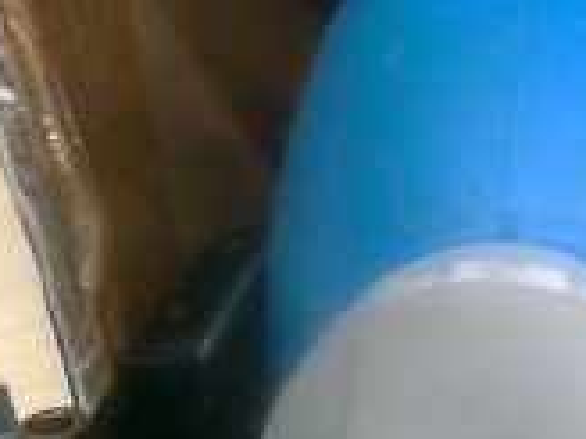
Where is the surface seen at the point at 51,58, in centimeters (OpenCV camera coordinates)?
(-2.6, -1.8, 9.2)

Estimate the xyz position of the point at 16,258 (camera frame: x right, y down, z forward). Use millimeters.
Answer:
(-99, 15, 301)

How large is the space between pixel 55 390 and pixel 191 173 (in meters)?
0.222

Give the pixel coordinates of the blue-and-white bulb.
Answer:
(519, 237)

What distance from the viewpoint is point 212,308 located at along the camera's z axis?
81mm

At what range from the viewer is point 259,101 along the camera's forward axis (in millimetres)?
149

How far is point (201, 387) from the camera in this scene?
7.3 centimetres

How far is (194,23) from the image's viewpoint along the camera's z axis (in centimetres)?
12.8

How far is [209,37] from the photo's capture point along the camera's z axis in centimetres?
13.2

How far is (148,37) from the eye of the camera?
11.4 cm

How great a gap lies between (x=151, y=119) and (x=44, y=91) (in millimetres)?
23

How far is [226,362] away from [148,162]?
4.2 cm

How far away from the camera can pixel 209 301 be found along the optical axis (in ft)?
0.271

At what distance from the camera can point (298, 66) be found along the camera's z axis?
170mm

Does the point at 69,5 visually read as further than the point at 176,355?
Yes
